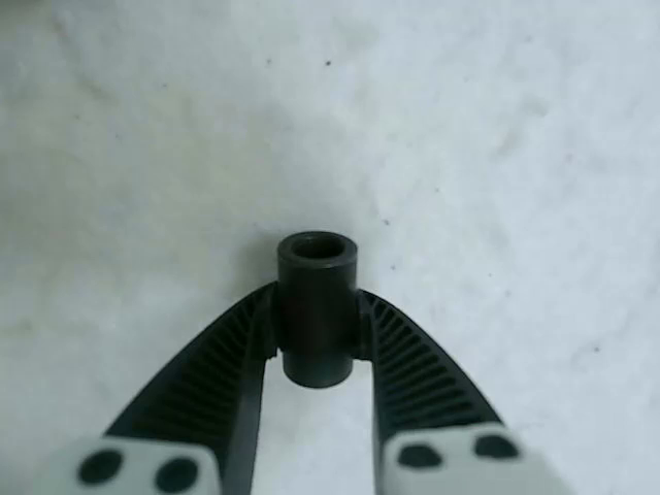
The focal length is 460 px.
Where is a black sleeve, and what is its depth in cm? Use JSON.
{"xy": [317, 299], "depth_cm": 11.0}
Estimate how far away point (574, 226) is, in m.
0.121
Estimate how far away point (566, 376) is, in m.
0.136
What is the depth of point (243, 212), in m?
0.119
